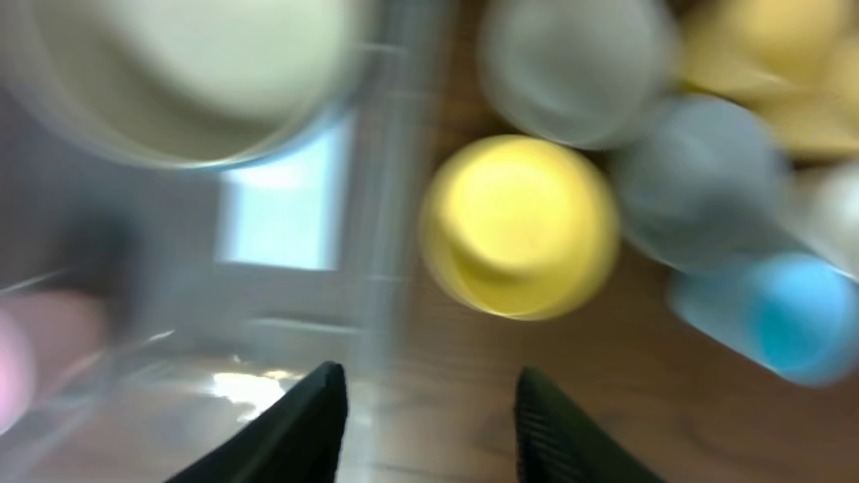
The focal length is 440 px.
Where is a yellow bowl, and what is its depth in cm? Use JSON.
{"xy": [517, 215], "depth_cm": 33.3}
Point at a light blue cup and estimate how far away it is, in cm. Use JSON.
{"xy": [771, 303], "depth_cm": 32.0}
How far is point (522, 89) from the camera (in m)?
0.33
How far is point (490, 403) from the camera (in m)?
0.34
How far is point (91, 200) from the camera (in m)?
0.30
